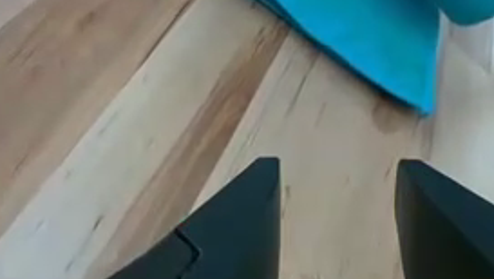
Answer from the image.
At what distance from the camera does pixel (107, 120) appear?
20.9 centimetres.
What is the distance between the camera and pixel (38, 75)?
20.3 centimetres.
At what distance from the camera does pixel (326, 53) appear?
29.2 centimetres.
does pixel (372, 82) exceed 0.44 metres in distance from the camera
No.
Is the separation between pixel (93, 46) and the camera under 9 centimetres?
No.
